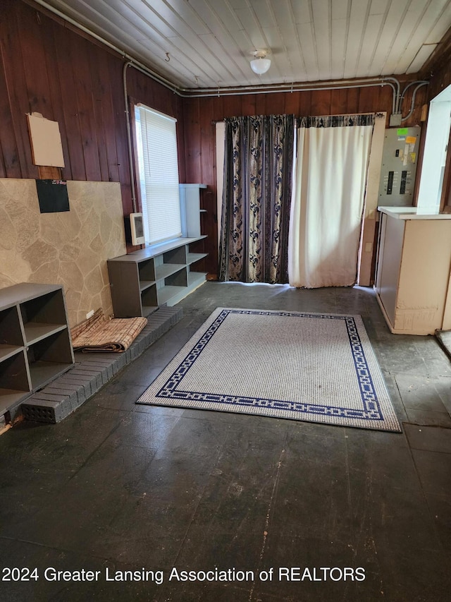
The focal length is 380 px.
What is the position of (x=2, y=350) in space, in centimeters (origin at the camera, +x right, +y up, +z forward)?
(-128, -28, 220)

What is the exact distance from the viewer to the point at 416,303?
11.5 ft

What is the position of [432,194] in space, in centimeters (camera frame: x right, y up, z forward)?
(255, 131, 472)

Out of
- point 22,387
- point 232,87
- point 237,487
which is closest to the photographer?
point 237,487

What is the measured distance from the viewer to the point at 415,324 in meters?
3.55

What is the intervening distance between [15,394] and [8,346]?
0.30 m

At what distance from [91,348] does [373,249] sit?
12.7 ft

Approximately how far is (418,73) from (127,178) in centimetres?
360

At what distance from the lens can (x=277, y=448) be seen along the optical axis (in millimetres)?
2059

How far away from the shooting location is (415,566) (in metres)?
1.40

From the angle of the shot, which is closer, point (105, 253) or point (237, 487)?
point (237, 487)

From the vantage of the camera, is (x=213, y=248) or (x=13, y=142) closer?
(x=13, y=142)

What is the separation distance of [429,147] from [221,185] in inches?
104

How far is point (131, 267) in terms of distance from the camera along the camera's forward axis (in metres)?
3.57

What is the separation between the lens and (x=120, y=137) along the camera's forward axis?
12.2ft

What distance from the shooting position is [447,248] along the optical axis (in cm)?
331

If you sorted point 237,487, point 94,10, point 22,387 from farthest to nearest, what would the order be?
point 94,10 → point 22,387 → point 237,487

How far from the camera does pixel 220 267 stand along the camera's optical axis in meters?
5.68

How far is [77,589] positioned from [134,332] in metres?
2.08

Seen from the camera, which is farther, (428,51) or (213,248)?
(213,248)

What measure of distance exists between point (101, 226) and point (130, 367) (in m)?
1.34

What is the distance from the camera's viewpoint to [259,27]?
10.3ft

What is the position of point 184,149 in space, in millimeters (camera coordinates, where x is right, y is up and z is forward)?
(-580, 2157, 5469)
